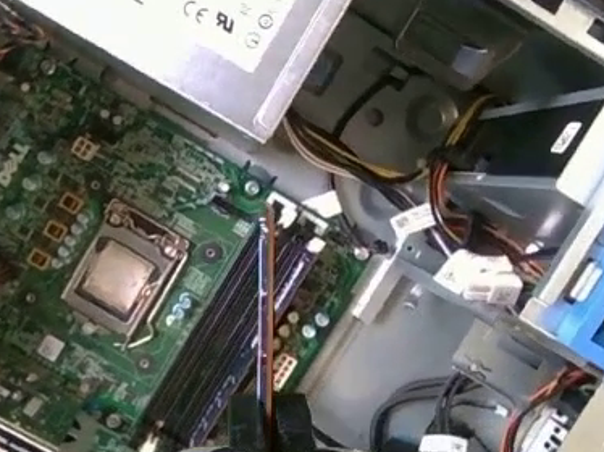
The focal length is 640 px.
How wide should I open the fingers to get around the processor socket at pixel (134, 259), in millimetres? Around 50 millimetres across.
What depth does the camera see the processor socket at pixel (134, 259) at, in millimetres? Roughly 358 millimetres.
